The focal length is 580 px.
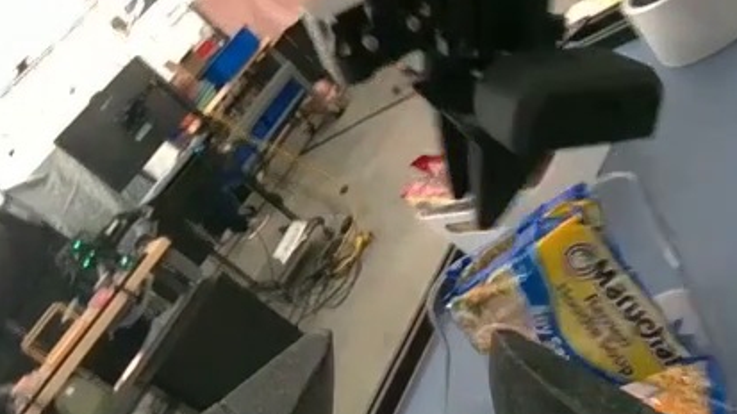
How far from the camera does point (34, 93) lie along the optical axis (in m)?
3.681

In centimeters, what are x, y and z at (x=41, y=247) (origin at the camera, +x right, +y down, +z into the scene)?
(-182.6, 22.5, 318.1)

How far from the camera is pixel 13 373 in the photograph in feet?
9.646

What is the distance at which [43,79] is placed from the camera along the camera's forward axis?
147.63 inches

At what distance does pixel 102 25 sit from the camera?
4.115m

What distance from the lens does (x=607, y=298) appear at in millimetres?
339

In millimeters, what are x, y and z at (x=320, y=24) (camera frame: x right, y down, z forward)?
(-20, -73, 239)

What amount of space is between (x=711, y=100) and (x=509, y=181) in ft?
1.120

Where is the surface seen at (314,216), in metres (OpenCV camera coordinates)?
(-0.342, 0.067, 3.685)

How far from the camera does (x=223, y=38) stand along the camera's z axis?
5173mm

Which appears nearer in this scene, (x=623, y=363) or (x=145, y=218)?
(x=623, y=363)

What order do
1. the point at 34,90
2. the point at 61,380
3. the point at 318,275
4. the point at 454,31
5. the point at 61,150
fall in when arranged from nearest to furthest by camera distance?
the point at 454,31
the point at 61,380
the point at 61,150
the point at 318,275
the point at 34,90

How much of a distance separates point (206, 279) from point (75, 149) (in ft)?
3.262

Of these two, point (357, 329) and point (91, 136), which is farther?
point (91, 136)

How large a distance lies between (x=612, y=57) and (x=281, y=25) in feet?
17.896

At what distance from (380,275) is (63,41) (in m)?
2.781

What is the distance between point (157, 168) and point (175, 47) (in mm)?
2036

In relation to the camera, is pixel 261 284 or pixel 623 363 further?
pixel 261 284

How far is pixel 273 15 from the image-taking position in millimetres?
5360

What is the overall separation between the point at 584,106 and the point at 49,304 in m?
3.418

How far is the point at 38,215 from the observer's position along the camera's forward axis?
3.257 metres

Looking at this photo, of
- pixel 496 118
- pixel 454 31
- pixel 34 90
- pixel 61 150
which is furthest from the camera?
pixel 34 90

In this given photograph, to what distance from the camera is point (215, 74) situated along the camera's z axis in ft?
15.345
